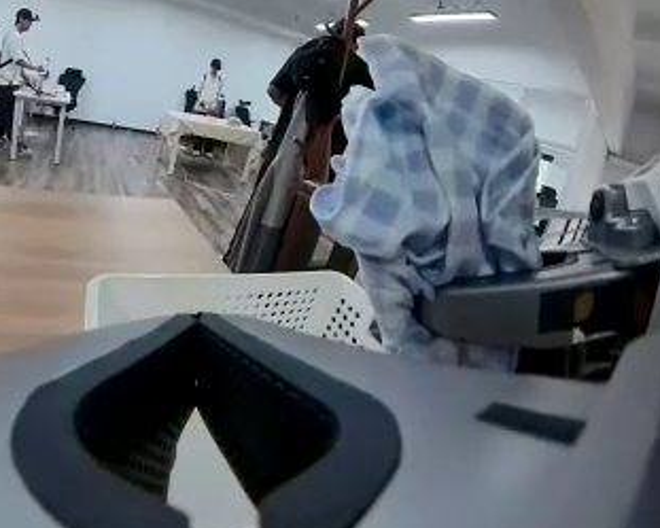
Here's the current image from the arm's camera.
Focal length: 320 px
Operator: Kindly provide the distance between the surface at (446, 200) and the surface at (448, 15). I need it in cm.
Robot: 472.7 cm.
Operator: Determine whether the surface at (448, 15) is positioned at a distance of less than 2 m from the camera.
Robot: No.
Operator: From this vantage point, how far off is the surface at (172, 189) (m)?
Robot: 3.022 m.
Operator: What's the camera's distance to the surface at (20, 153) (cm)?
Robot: 218.1 cm.
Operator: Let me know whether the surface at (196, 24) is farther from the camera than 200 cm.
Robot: Yes.
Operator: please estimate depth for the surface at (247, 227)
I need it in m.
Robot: 1.182 m.
